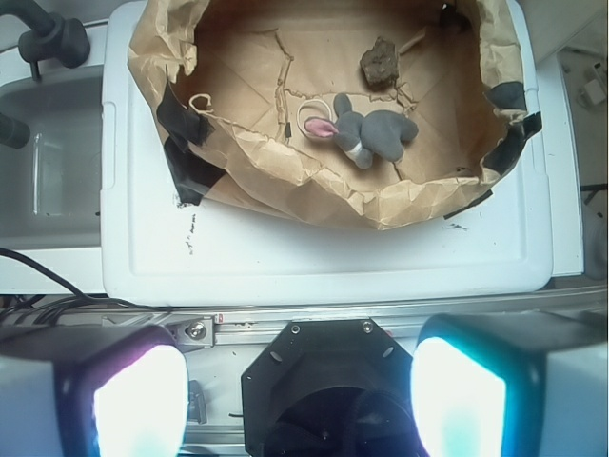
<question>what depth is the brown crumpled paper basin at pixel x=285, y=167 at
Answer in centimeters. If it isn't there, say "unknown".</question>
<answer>17.4 cm</answer>
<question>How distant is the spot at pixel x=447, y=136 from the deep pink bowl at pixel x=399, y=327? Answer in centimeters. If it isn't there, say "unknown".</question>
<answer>unknown</answer>
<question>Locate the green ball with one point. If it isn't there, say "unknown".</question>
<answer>unknown</answer>
